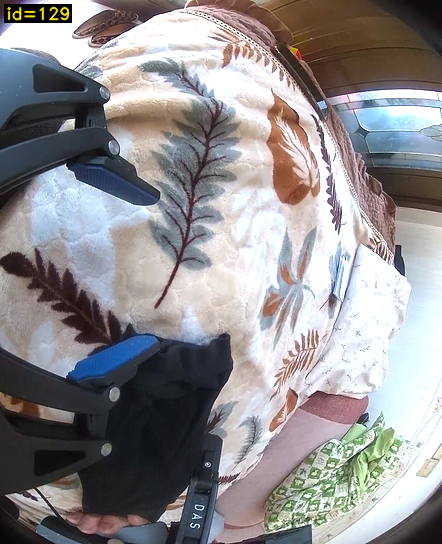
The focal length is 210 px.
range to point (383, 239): 426 mm
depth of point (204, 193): 156 mm
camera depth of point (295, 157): 194 mm
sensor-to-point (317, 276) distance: 306 mm
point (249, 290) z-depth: 191 mm
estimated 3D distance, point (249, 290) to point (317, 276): 176 mm
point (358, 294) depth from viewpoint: 389 mm
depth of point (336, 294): 361 mm
